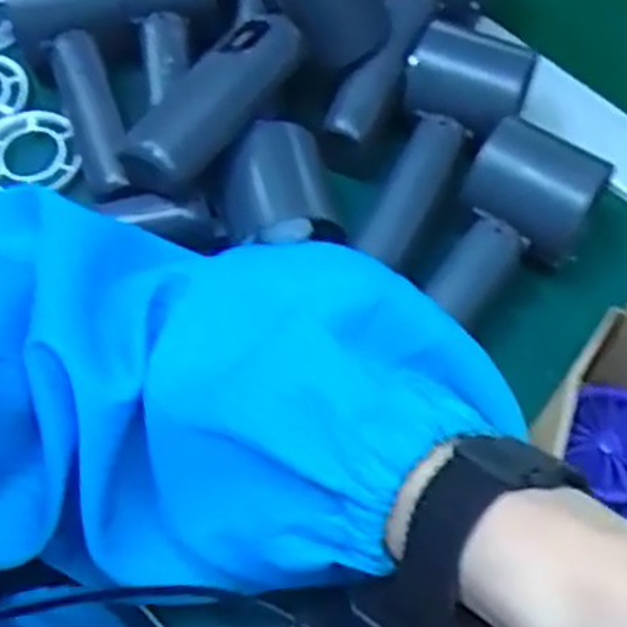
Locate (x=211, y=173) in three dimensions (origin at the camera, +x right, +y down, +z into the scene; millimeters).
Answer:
(-45, -61, 408)

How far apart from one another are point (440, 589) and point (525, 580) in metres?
0.03

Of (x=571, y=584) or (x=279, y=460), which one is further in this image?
(x=279, y=460)

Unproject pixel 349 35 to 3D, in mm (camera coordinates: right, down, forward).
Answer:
(17, -129, 432)

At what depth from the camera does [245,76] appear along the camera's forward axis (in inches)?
15.94

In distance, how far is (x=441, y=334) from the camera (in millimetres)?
301

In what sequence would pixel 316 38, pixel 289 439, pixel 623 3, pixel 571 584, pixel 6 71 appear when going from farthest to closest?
pixel 623 3, pixel 6 71, pixel 316 38, pixel 289 439, pixel 571 584

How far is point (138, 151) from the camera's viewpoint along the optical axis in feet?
1.28

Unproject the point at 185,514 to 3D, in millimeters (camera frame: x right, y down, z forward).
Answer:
(-41, 64, 295)

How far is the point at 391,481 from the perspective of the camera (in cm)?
25.0

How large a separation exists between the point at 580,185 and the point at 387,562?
0.702ft

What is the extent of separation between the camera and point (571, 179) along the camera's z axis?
0.41 m

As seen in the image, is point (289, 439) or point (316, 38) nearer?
point (289, 439)

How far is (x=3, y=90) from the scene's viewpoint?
18.89 inches

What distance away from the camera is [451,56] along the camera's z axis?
0.44 metres

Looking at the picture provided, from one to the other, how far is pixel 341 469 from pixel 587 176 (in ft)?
0.71

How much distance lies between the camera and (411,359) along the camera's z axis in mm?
299

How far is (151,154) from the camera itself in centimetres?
38.8

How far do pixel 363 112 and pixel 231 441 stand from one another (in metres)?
0.22

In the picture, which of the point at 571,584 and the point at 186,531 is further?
the point at 186,531

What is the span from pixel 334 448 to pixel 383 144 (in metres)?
0.23

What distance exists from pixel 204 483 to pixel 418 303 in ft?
0.29

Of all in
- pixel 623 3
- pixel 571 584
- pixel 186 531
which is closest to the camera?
pixel 571 584
